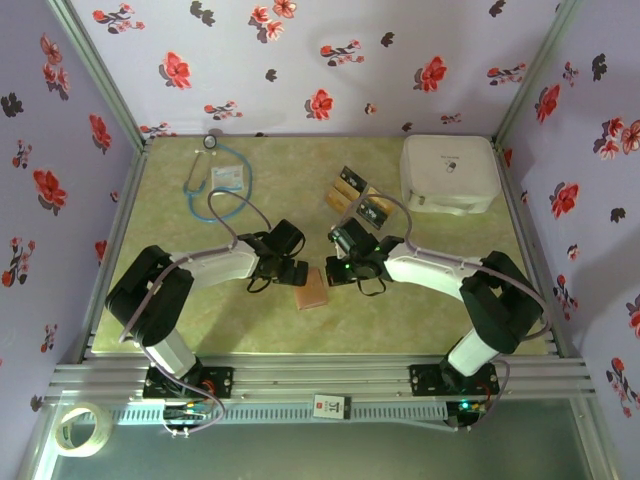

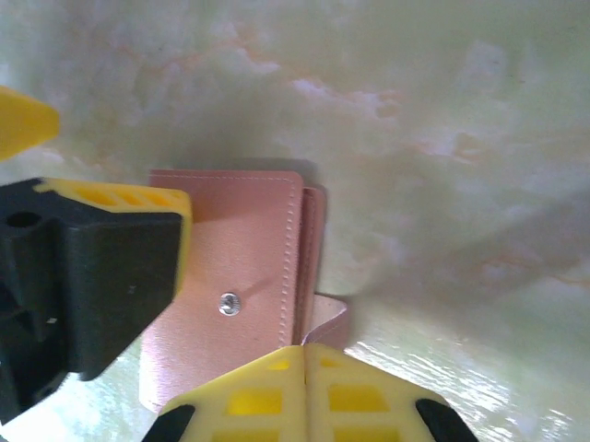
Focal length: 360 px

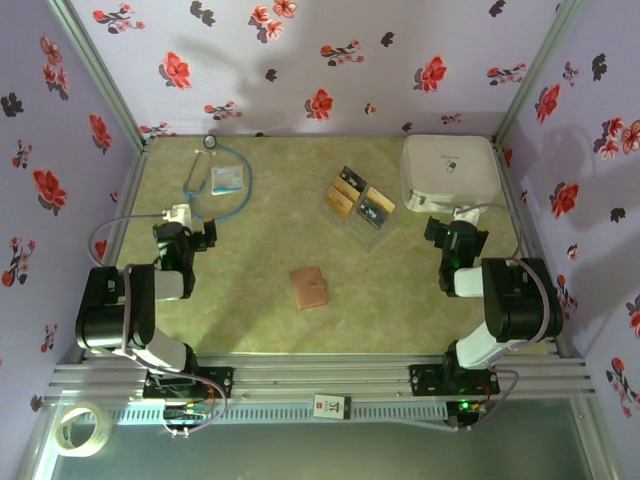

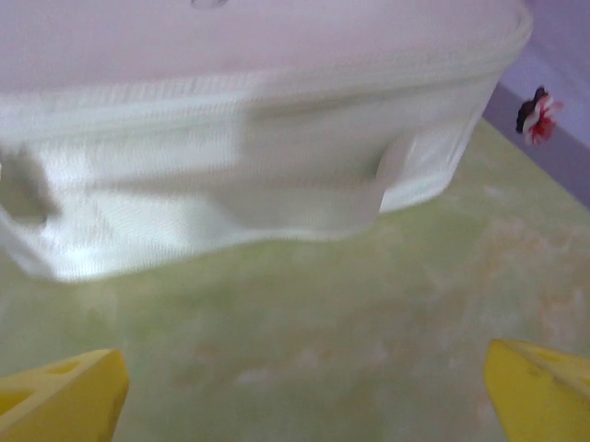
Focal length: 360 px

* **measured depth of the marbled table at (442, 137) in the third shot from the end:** 12.0cm
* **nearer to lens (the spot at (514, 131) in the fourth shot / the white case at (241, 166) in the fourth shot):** The white case at (241, 166) in the fourth shot
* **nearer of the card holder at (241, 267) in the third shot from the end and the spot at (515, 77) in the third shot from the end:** The spot at (515, 77) in the third shot from the end
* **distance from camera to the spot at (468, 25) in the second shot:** 11.4cm
